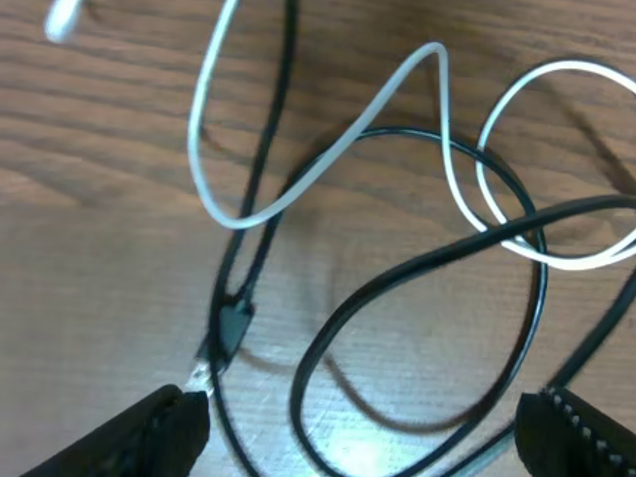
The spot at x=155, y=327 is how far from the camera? 8.5 in
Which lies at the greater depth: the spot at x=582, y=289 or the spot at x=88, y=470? the spot at x=582, y=289
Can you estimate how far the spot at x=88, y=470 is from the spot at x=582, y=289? 8.3 in
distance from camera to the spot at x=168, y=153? 8.4 in
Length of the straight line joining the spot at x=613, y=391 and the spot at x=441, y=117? 6.0 in
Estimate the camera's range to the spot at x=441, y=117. 8.2 in
